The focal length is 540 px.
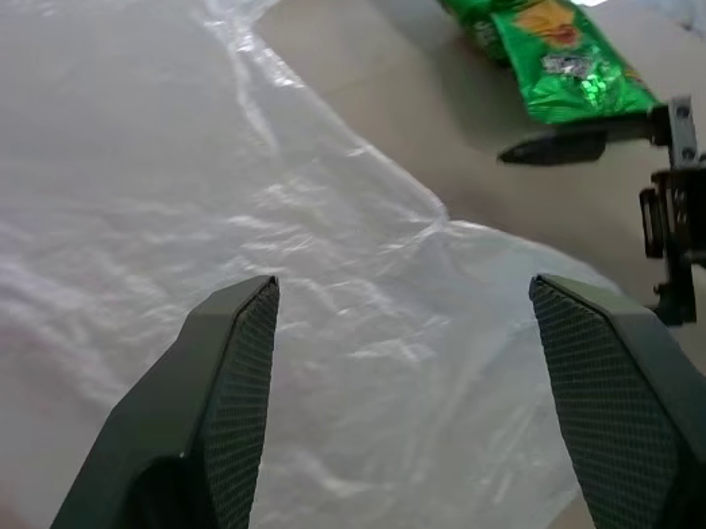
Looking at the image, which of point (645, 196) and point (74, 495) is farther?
point (645, 196)

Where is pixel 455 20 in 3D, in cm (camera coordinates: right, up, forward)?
(7.9, 18.9, 40.7)

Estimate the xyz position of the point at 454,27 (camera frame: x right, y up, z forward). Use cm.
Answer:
(8.5, 20.0, 44.2)

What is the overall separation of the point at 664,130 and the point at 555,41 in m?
0.11

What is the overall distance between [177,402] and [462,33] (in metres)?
0.45

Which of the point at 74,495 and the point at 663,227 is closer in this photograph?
the point at 74,495

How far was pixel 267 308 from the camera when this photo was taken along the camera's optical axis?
94mm

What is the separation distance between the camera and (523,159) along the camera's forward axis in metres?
0.32

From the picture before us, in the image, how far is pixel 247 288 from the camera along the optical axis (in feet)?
0.30

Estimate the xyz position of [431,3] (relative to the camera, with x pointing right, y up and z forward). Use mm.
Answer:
(68, 228, 457)

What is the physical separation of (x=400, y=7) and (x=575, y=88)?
17.2 centimetres

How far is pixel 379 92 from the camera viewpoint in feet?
1.17

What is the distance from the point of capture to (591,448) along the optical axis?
0.08 metres

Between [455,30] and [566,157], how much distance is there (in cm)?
18.2

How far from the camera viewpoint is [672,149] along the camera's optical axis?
0.28m

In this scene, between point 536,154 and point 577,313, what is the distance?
25.8 centimetres

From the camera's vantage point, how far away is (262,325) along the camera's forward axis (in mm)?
88

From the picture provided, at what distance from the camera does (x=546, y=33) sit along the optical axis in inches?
14.31

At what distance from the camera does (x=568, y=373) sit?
0.09 meters
